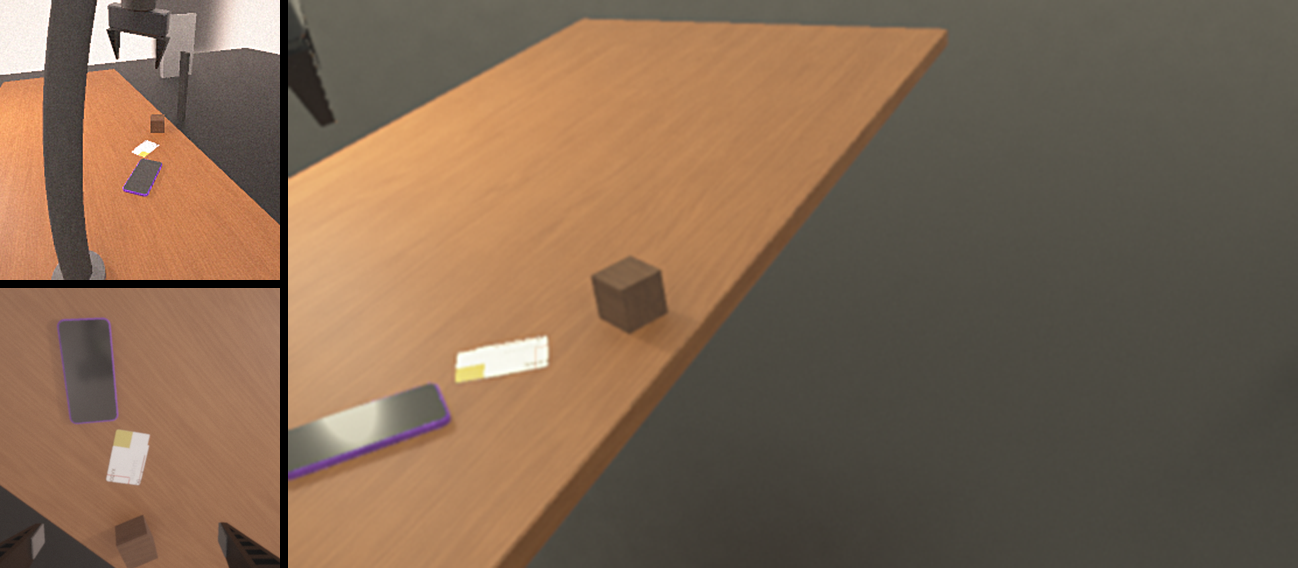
The estimated distance from the phone at (88, 369) to the card at (128, 457) is 15 centimetres.
Going straight from the block at (135, 542) to point (6, 437) covers 24 centimetres.
From where the picture was taken, point (108, 424) is about 44 centimetres away.
Looking through the camera, the card at (128, 457) is about 46 centimetres away.
The phone at (88, 369) is at a depth of 41 centimetres.
